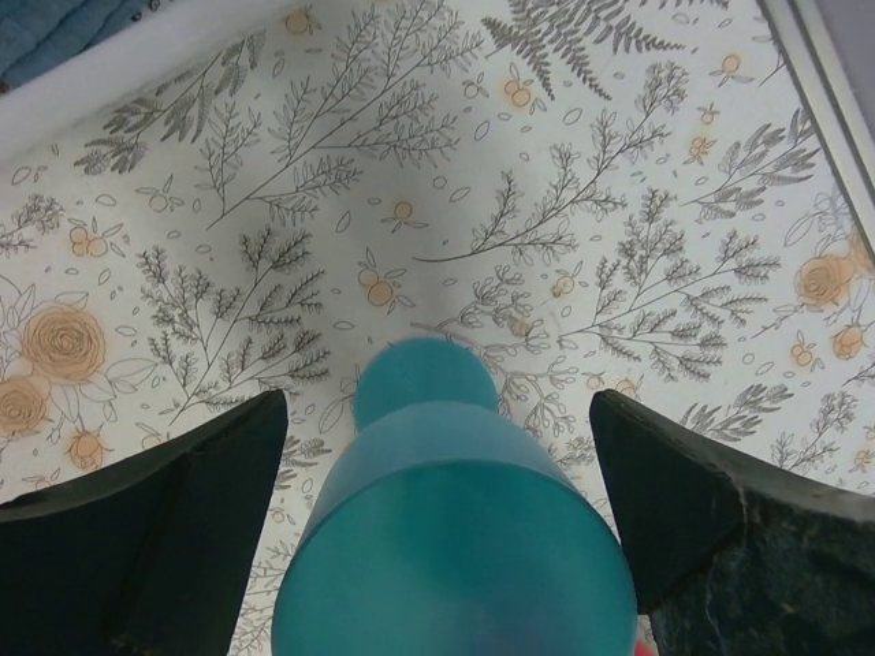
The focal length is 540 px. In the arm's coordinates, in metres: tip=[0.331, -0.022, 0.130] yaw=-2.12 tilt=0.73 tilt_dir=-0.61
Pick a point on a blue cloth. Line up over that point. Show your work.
Blue cloth: at (44, 33)
Spot straight below the gripper: (439, 400)
Error right in the image ≈ -0.157 m
Error up in the image ≈ 0.130 m
Image right, in the arm's axes = (cos(yaw), sin(yaw)) = (cos(-2.12), sin(-2.12)) = (-0.522, -0.853)
Image up, in the arm's axes = (-sin(yaw), cos(yaw)) = (0.853, -0.522)
Move = error right × image right + error up × image up = -0.157 × (-0.522, -0.853) + 0.130 × (0.853, -0.522) = (0.193, 0.066) m
Target = tip + move = (0.331, -0.022) + (0.193, 0.066) = (0.524, 0.044) m
Length of the move = √(0.193² + 0.066²) = 0.204 m
Lined up before the move (within 0.02 m)? 0.204 ≥ 0.02, so no
